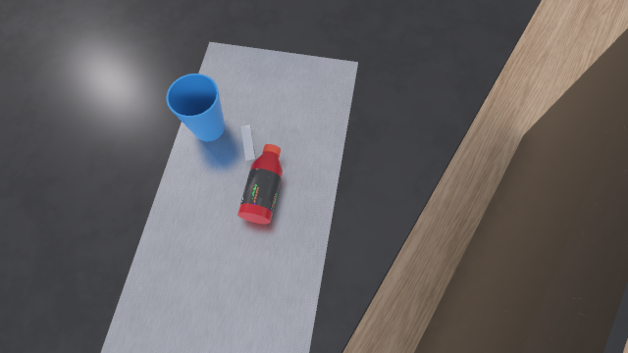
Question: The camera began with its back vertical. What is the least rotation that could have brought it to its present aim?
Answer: about 67°

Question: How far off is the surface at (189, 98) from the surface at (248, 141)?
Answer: about 13 centimeters

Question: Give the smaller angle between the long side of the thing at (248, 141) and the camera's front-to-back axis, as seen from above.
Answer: about 9°

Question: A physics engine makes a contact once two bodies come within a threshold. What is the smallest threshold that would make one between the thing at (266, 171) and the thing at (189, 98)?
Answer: about 9 centimeters

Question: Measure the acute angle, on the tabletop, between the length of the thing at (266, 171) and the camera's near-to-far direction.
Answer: about 13°

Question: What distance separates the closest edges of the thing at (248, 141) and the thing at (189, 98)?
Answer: about 3 centimeters

